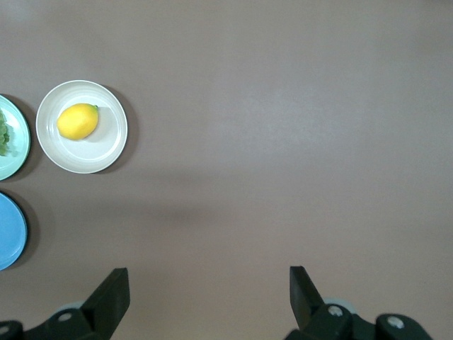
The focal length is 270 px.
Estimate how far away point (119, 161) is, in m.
0.61
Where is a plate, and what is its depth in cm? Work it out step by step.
Location: (88, 155)
Edge pixels: (81, 80), (81, 173)
Span in pixels = 173 - 80 = 93 px
Physical span ≈ 19.8 cm
Distance = focal length · physical span / span in pixels = 270 · 19.8 / 93 = 57.5 cm
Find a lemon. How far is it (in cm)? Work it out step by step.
Location: (78, 120)
Edge pixels: (77, 103), (77, 139)
Span in pixels = 139 - 103 = 36 px
Physical span ≈ 7.5 cm
Distance = focal length · physical span / span in pixels = 270 · 7.5 / 36 = 56.2 cm
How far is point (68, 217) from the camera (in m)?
0.63
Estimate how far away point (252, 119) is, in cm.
59.2
